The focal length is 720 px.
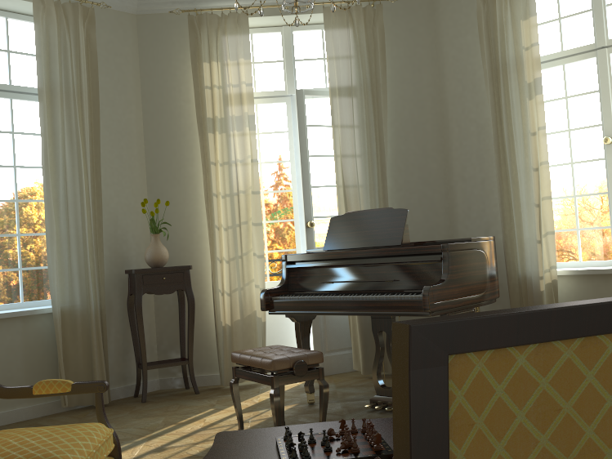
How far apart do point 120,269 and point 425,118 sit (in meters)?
3.12

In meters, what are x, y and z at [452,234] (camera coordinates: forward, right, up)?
(6.77, 1.37, -0.05)

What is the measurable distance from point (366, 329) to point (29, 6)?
4.02 metres

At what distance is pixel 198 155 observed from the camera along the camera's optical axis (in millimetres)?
6763

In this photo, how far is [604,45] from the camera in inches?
237

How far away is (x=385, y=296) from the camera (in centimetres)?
467

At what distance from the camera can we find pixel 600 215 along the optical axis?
20.1 feet

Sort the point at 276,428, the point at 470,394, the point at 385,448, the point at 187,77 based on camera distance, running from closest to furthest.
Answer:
1. the point at 470,394
2. the point at 385,448
3. the point at 276,428
4. the point at 187,77

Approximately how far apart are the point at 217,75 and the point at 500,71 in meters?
2.51

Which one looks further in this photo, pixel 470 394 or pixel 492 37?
pixel 492 37

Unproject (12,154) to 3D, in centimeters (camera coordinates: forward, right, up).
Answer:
(618, -248, 63)

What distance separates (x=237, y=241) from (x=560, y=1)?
3.57 m

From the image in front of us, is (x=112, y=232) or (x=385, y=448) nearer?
(x=385, y=448)

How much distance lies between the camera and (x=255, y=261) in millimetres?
6595

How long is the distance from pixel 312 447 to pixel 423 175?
4646mm

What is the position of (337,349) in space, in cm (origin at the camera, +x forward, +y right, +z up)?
(683, 30, -113)

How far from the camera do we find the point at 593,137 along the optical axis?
613 centimetres

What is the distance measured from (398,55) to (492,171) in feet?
4.66

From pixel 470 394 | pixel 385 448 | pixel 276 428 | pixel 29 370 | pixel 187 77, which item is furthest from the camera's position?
pixel 187 77

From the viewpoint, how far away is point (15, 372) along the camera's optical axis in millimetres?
5756

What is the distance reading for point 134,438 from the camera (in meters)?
4.89

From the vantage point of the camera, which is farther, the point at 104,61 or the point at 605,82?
the point at 104,61

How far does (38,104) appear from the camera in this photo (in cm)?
585
